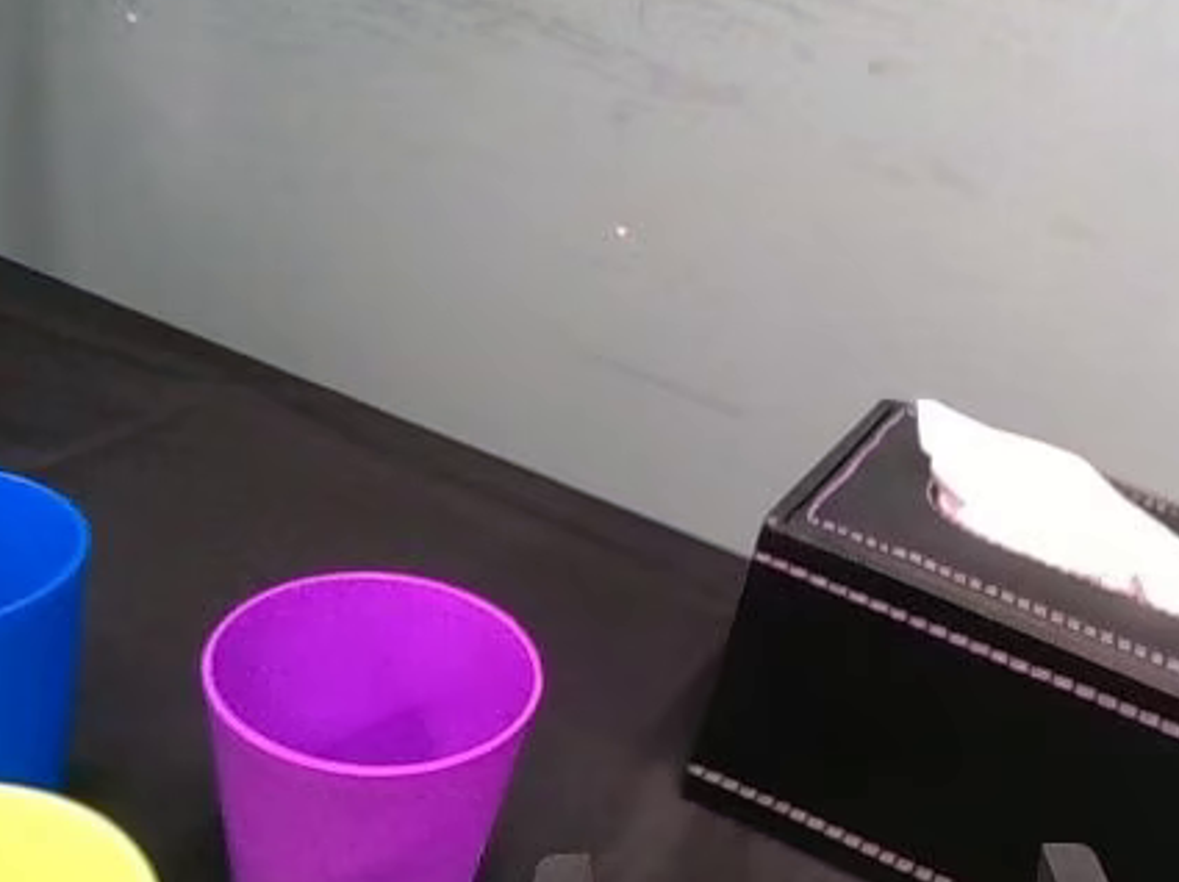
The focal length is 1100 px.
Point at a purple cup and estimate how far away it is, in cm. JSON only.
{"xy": [375, 697], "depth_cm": 25.0}
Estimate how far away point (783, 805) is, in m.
0.311
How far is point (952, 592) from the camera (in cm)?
27.0
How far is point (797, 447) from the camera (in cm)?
71.2
